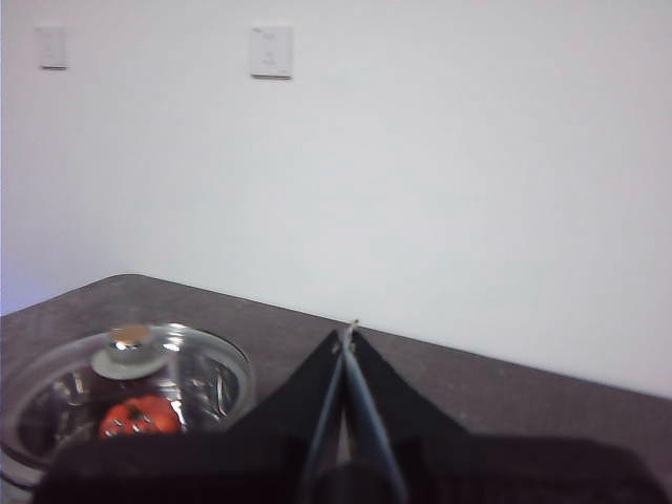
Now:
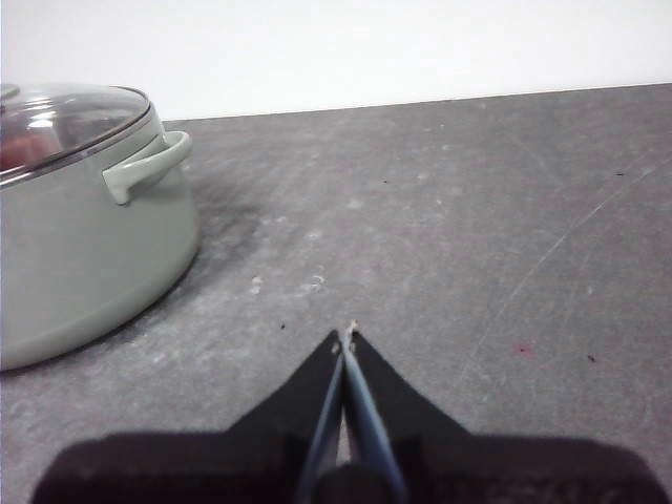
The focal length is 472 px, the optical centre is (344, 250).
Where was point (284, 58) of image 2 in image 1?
[348, 282]
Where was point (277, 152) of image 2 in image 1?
hidden
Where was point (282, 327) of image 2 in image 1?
out of view
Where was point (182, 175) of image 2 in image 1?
hidden
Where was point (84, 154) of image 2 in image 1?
hidden
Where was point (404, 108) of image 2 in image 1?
[437, 351]
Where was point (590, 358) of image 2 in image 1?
out of view
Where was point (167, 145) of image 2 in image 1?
hidden
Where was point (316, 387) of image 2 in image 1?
on the gripper
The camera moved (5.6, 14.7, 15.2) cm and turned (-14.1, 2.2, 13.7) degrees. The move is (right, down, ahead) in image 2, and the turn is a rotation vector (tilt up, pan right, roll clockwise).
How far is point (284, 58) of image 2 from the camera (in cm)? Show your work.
In image 1: (348, 282)
Lens distortion: small
Without the rotation = (348, 282) rotated by (14.1, -2.2, -13.7) degrees = (323, 166)
Shift in y = 166 − 58 = 108 px
Pixels from centre = 166 − 250 = -84 px
Depth = (focal length × move down − pixels from centre × move ahead) ÷ shift = (472 × 14.7 − (-84) × 15.2) ÷ 108 = (6938.4 − (-1276.8)) ÷ 108 = 8215.2 ÷ 108 = 76.1 cm
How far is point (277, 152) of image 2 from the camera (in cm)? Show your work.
In image 1: hidden, so can't triangulate
Depth by eye ≈ 64.4 cm
